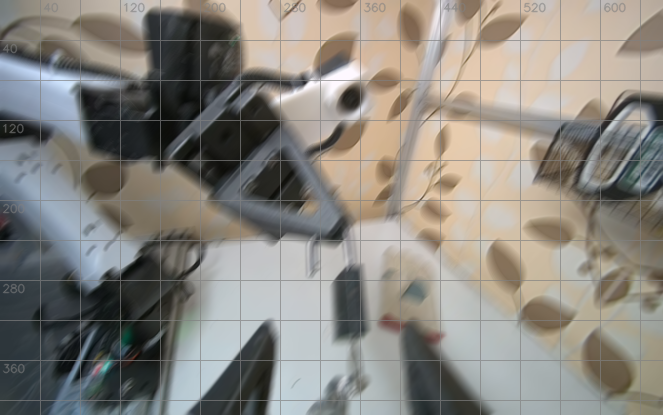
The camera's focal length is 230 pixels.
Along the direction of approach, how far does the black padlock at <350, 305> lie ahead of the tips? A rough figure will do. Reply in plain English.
Approx. 1 cm.
